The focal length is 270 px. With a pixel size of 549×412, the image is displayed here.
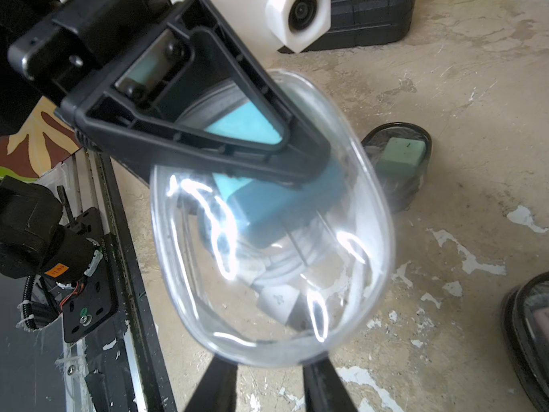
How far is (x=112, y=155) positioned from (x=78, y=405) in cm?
33.7

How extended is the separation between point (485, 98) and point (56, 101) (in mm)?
444

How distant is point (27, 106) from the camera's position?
161mm

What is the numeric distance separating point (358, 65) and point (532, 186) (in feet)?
0.962

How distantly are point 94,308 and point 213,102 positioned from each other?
1.180ft

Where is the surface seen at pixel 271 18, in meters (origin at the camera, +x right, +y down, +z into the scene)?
(-0.002, -0.094, 0.142)

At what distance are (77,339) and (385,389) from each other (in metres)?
0.356

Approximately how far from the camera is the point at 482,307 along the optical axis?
24.4 centimetres

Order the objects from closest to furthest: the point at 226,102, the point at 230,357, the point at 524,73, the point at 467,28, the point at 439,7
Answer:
the point at 230,357, the point at 226,102, the point at 524,73, the point at 467,28, the point at 439,7

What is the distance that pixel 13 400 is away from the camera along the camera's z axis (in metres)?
0.322

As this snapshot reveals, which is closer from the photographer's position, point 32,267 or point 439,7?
point 32,267

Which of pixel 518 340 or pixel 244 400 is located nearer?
pixel 518 340

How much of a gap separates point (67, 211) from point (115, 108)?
1.496 ft

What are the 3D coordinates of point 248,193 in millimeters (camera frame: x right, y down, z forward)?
(-9, -4, 93)

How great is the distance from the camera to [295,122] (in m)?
0.089

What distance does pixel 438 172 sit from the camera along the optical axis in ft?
1.044

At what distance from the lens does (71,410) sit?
0.974 ft

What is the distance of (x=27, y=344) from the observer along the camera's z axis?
0.358 metres

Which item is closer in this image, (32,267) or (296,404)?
(296,404)

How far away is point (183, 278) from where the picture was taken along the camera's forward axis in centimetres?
9.1

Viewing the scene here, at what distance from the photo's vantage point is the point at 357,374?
0.245 meters

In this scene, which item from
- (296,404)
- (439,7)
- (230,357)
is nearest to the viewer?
(230,357)

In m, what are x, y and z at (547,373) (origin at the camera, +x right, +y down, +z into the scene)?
(0.182, 0.104, 0.188)
